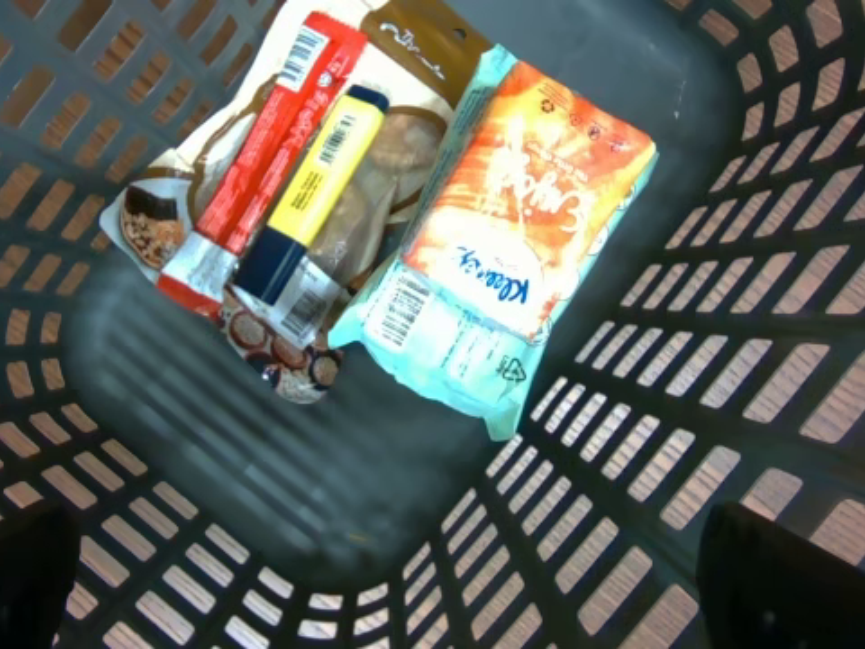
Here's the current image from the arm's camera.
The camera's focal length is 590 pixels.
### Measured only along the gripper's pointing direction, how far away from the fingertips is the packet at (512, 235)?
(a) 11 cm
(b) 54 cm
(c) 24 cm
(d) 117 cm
(a) 11 cm

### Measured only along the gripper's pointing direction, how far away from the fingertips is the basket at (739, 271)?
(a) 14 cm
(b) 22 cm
(a) 14 cm

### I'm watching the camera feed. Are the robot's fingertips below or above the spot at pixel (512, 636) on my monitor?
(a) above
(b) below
(a) above

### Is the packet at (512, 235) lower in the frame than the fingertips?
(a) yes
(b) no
(b) no

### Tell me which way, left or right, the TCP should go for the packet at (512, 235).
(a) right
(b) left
(a) right

